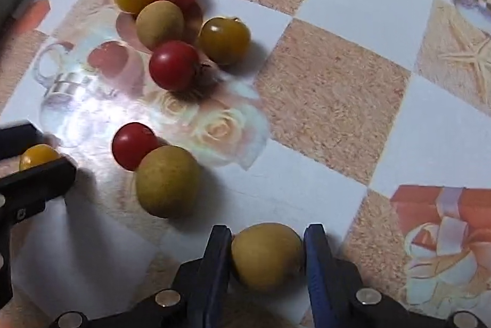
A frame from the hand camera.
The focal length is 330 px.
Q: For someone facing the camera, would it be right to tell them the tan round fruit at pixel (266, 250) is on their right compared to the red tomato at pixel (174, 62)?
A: no
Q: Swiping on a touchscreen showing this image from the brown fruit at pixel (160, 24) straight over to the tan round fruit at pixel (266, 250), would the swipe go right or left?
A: right
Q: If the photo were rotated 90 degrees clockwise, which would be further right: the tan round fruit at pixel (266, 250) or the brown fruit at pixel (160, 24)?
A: the brown fruit
